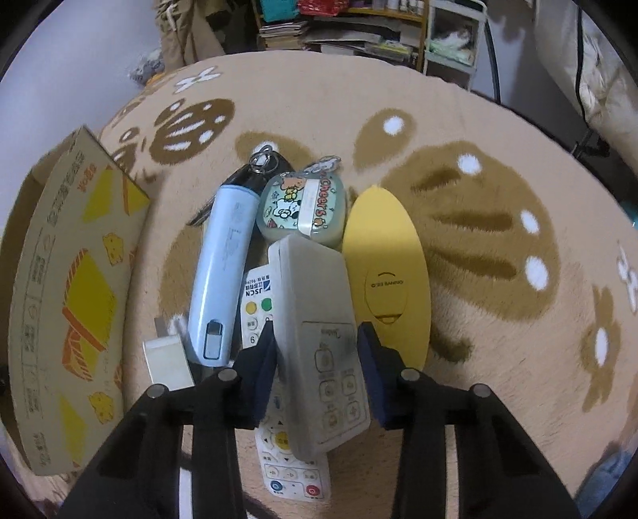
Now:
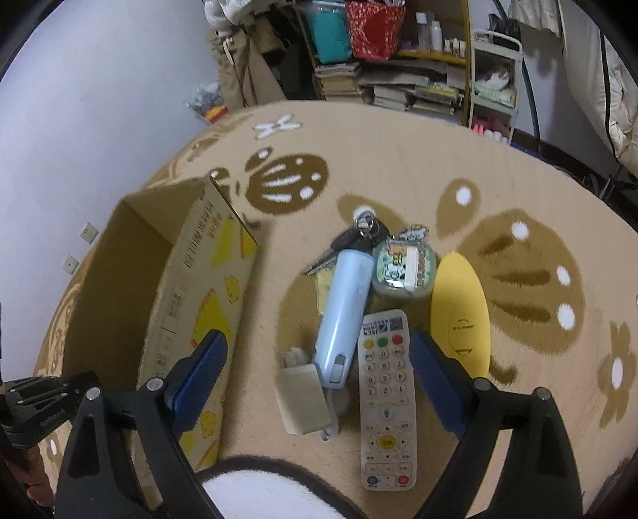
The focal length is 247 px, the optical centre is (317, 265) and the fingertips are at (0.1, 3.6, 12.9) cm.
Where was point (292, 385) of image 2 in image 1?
[153, 362]
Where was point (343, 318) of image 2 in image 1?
[214, 273]
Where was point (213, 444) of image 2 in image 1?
[113, 431]
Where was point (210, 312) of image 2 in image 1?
[84, 276]
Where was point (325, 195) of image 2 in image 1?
[224, 135]
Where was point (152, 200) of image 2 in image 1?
[49, 166]
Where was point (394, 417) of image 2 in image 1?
[287, 408]
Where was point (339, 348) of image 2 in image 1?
[212, 312]
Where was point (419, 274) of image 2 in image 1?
[318, 211]
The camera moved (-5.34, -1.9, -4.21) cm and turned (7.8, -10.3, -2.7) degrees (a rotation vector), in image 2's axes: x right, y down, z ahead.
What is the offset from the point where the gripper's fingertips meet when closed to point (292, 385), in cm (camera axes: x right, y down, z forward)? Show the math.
Match in image 1: (153, 362)
Lens distortion: too large to triangulate
Depth by eye ≈ 15.1 cm
Right of the camera ≈ -1.7 cm
Down from the camera ≈ 8.1 cm
Offset = (right, down, depth) - fingertips = (-1.7, 8.1, 15.1) - (0.1, 3.6, 12.9) = (-1.8, 4.5, 2.2) cm
Between the fingers? no
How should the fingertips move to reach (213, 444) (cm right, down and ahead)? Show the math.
Match in image 1: (113, 431)
Lens distortion: too large to triangulate
Depth by eye ≈ 15.9 cm
Right of the camera ≈ -9.0 cm
Down from the camera ≈ 15.6 cm
Offset = (right, down, depth) - fingertips = (-9.0, 15.6, 15.9) - (0.1, 3.6, 12.9) = (-9.1, 12.0, 3.0) cm
Between the fingers? no
